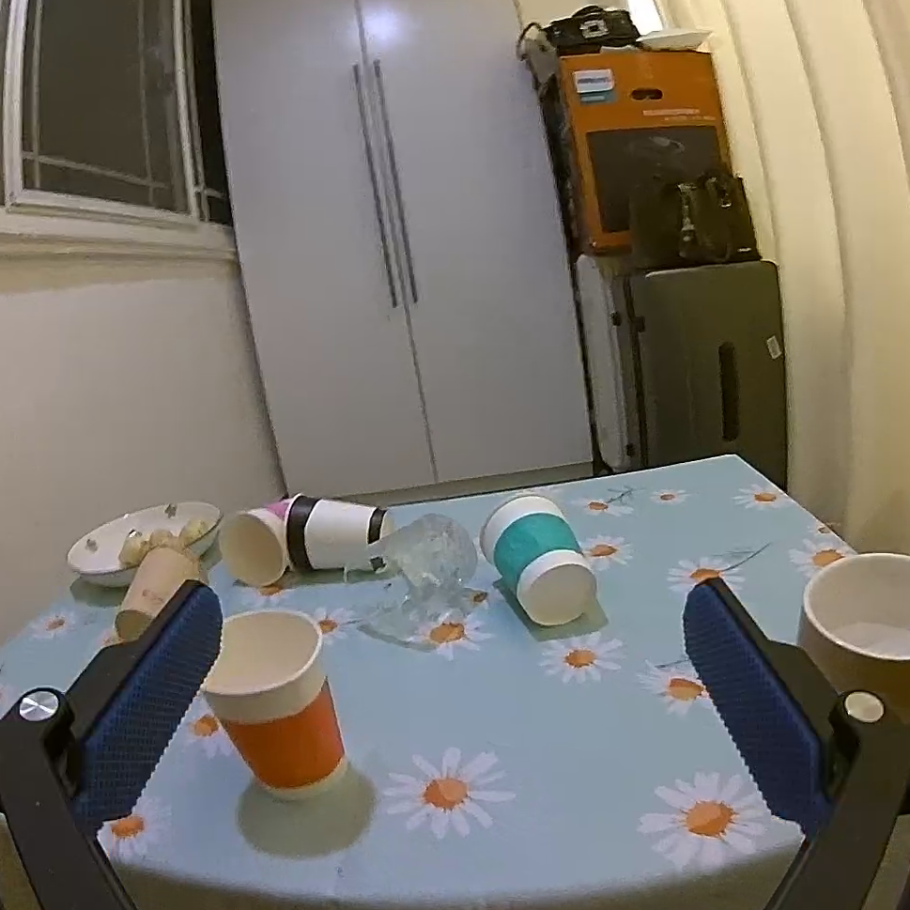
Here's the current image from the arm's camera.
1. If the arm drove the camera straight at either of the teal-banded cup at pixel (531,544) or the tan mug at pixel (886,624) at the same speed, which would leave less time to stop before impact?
the tan mug
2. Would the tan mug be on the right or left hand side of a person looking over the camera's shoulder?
right
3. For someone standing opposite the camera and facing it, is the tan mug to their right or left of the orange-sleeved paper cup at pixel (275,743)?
left
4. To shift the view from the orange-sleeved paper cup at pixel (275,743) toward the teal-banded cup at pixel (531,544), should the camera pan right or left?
right
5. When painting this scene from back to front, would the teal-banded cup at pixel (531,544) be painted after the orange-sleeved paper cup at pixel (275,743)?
no
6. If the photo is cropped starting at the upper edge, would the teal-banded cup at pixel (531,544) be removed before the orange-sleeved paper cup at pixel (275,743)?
yes
